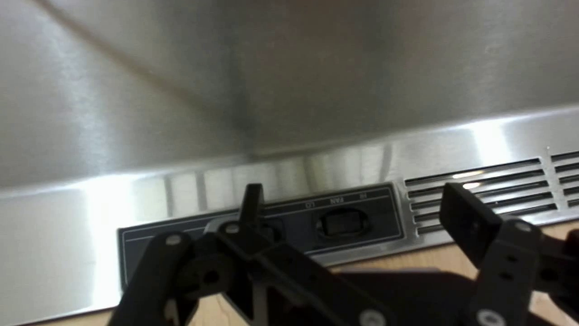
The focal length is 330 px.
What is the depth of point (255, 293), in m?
0.10
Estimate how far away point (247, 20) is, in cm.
10.9
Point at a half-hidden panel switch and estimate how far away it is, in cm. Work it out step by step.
Position in the image: (344, 222)
Edge pixels: (315, 226), (368, 219)
Size in the image = √((368 − 315)² + (226 − 219)²) = 53 px
Actual size ≈ 2.8 cm
Depth = focal length × actual size / size in the image = 330 × 2.8 / 53 = 17.4 cm
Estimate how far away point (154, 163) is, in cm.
17.1
